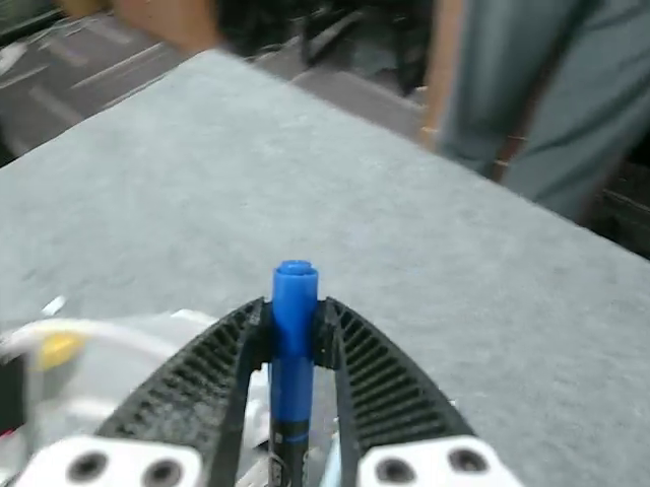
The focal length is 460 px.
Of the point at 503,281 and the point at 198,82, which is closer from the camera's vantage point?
the point at 503,281

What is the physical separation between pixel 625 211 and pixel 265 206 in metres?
1.229

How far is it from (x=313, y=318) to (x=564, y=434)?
0.332 metres

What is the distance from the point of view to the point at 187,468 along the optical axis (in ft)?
0.232

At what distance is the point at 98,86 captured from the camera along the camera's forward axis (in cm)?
183.0

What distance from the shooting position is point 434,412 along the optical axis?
3.54 inches

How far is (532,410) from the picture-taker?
15.06 inches

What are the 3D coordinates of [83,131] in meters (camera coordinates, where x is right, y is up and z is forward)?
(-0.303, 0.137, 0.560)

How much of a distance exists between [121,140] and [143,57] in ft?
5.343

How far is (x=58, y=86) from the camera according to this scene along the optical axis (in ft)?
6.048

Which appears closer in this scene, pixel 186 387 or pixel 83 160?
pixel 186 387

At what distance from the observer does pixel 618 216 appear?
1.304 meters

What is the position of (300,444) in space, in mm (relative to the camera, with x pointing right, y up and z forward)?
(-10, -64, 146)

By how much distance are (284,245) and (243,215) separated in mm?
59

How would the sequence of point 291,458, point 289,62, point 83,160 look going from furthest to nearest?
1. point 289,62
2. point 83,160
3. point 291,458

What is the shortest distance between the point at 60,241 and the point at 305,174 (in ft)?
0.859

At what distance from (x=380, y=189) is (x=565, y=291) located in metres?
0.212

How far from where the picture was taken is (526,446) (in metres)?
0.367

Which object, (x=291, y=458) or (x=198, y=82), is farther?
(x=198, y=82)

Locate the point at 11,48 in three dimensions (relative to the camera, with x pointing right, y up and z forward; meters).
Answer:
(-1.422, 0.867, 2.010)

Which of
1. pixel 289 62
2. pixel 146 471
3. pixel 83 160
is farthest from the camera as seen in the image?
pixel 289 62

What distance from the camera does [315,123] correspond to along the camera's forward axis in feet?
1.900

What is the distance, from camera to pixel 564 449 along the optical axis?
36.5cm
